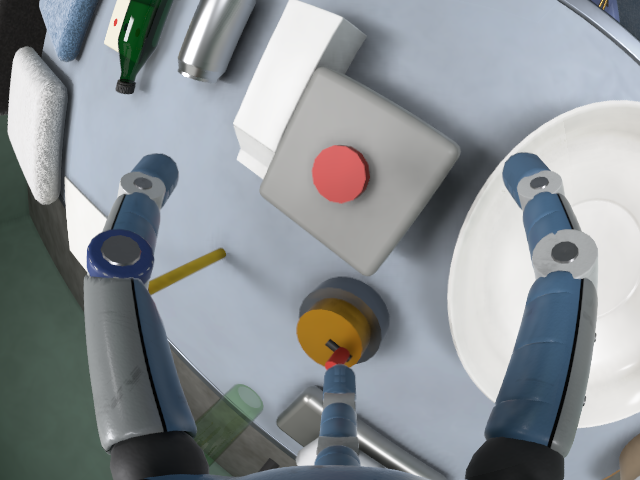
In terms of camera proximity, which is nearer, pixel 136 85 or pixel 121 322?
pixel 121 322

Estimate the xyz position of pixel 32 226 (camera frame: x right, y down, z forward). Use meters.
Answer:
(-4.637, -0.218, 3.751)

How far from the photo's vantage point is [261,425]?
21.58 inches

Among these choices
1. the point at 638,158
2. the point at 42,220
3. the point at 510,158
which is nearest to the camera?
the point at 510,158

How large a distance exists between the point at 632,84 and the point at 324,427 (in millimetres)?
356

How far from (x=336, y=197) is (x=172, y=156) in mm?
317

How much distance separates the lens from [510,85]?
0.739 feet

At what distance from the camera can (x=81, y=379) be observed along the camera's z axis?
2744 mm

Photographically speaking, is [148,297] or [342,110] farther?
[342,110]

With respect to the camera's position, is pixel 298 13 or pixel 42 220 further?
pixel 42 220

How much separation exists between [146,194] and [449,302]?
0.21m

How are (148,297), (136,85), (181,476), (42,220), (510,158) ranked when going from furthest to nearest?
(42,220), (136,85), (510,158), (148,297), (181,476)

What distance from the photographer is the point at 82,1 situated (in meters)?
0.40

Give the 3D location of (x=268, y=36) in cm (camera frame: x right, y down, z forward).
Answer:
(-5.8, -23.0, 31.3)

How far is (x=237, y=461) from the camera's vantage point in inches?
101.00

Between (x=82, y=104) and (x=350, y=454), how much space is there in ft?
2.62

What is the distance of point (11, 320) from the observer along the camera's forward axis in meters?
2.63

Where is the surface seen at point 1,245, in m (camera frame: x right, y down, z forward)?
(-4.789, 0.083, 3.168)

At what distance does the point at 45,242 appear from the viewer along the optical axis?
141.93 inches

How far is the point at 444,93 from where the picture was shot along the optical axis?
0.838 feet

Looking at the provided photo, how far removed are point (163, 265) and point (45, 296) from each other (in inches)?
171.26

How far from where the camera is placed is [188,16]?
0.35 m

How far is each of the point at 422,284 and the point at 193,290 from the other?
36.8cm
